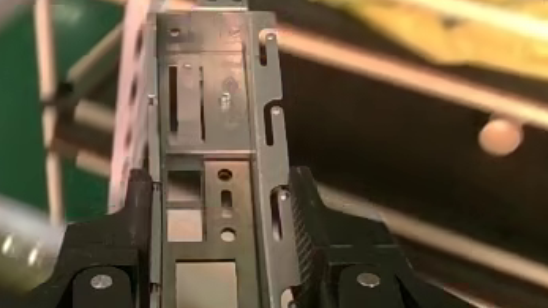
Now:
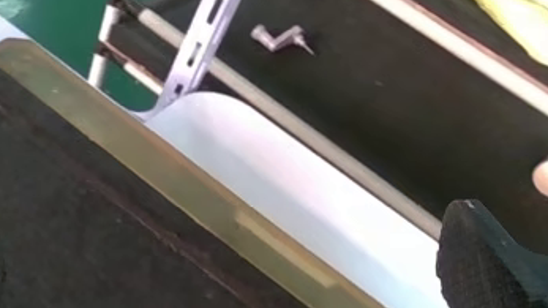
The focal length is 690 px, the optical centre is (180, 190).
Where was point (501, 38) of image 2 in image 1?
[398, 50]
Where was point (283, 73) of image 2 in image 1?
hidden
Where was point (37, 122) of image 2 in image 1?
[1, 298]
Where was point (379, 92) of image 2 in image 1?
[316, 108]
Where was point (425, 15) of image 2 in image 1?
[326, 46]
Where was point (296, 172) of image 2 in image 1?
hidden
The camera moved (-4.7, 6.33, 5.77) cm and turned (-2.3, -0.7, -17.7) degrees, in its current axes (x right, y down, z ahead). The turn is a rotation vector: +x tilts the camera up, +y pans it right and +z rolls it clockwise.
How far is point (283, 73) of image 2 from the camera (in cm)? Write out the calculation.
Match in image 1: hidden, so can't triangulate
Depth: about 124.2 cm
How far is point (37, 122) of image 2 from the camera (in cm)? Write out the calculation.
Match in image 1: (1, 298)
Lens distortion: small
Corrected for the turn = (1, 298) rotated by (2.3, 0.7, 17.7) degrees = (-9, 212)
Parallax in y = 212 - 122 = 90 px
Pixels from centre = 212 - 190 = 22 px
Depth = (focal length * move down - pixels from centre * move ahead) / parallax = (690 * 6.33 - 22 * 5.77) / 90 = (4367.7 - 126.94) / 90 = 4240.76 / 90 = 47.1 cm
